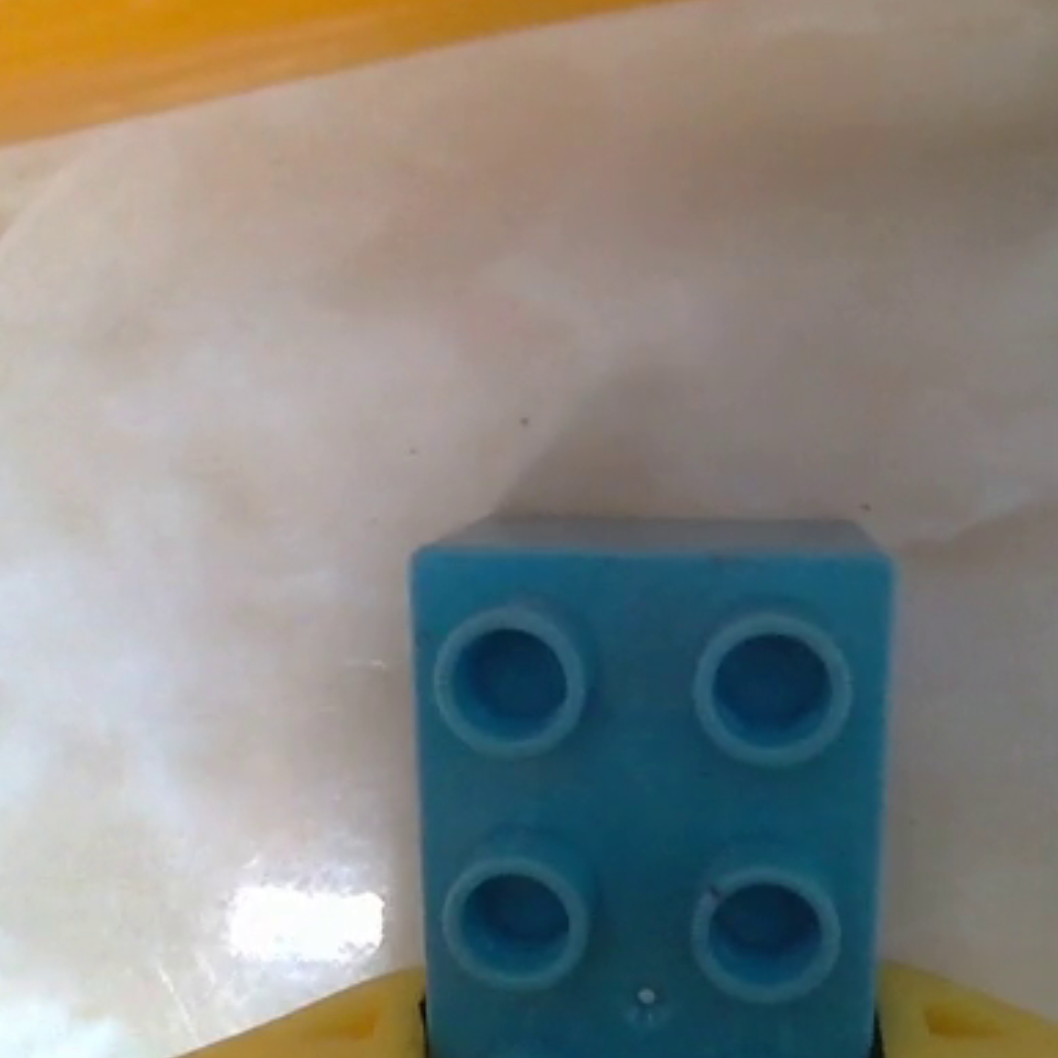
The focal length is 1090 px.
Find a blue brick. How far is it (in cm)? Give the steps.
Position in the image: (655, 691)
Opposite edges: (427, 893), (875, 893)
Span in pixels = 875 − 427 = 448 px
Actual span ≈ 3.1 cm
Depth = focal length × actual span ÷ span in pixels = 1090 × 3.1 ÷ 448 = 7.5 cm
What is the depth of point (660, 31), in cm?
8.1
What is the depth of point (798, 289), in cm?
8.3
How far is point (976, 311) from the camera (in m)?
0.082
